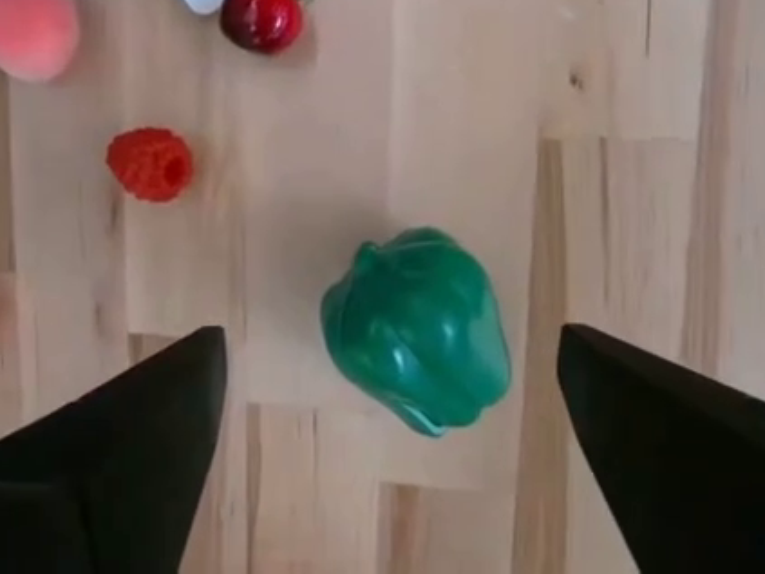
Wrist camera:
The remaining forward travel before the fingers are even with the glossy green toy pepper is 1.2 in.
